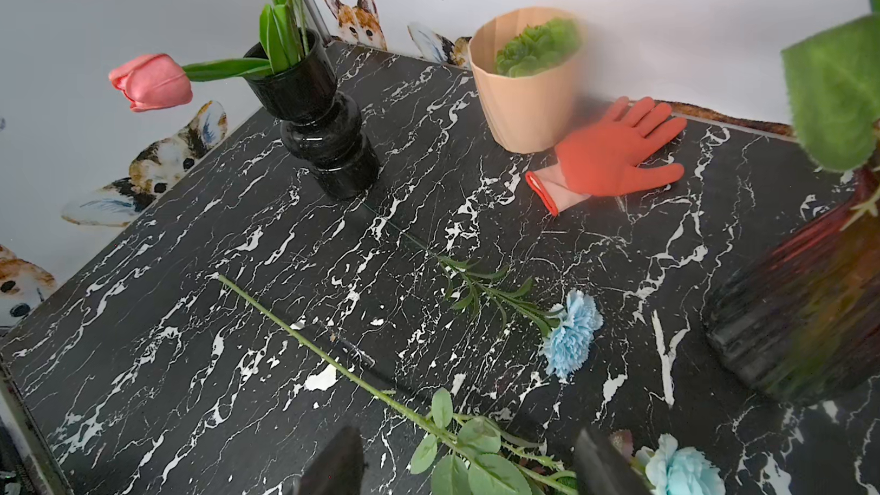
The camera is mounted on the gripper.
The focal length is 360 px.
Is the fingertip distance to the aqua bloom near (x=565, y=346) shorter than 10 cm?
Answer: no
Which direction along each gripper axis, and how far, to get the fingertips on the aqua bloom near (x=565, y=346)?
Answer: 7.8 cm to the right, 12.4 cm down and 17.1 cm forward
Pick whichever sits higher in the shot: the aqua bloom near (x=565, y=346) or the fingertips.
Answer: the aqua bloom near (x=565, y=346)
